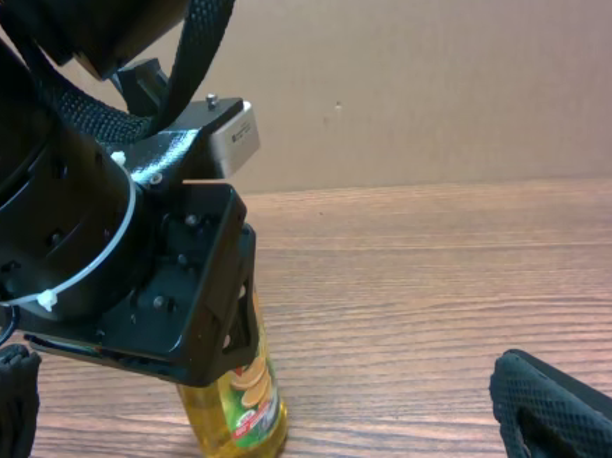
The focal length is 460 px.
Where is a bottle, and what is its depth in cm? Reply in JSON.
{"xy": [235, 409], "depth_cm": 24.1}
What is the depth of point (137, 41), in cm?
12.1
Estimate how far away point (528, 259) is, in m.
0.441
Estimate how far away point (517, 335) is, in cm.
34.9
